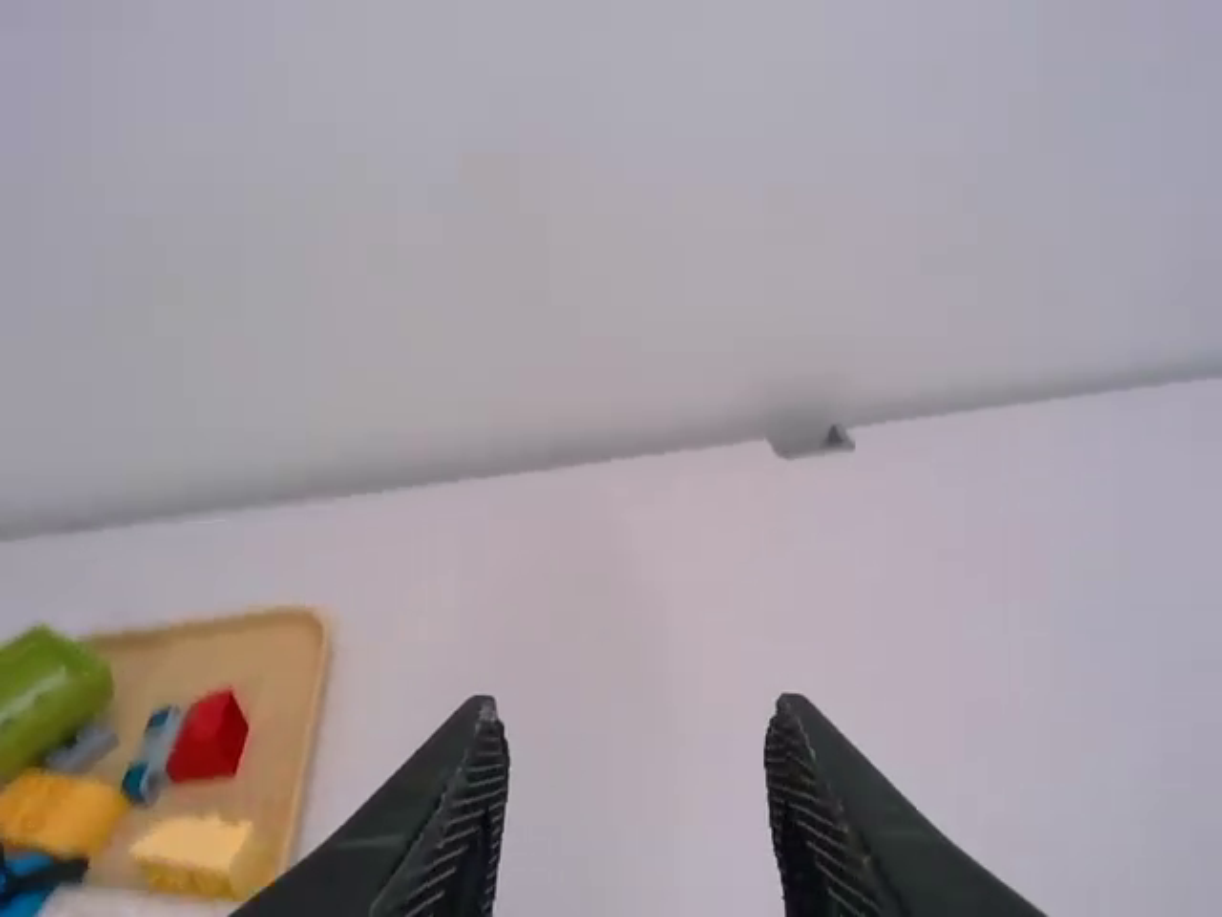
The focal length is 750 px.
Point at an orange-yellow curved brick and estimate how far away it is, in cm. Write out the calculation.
Pixel: (52, 812)
Edges: (55, 854), (68, 777)
Size in pixels = sqrt((68 - 55)^2 + (854 - 777)^2) = 78 px
Actual size: about 3.4 cm
Distance from the camera = focal length * actual size / size in pixels = 750 * 3.4 / 78 = 32.7 cm
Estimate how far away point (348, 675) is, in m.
0.43
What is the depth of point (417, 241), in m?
0.50
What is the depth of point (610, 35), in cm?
45.3
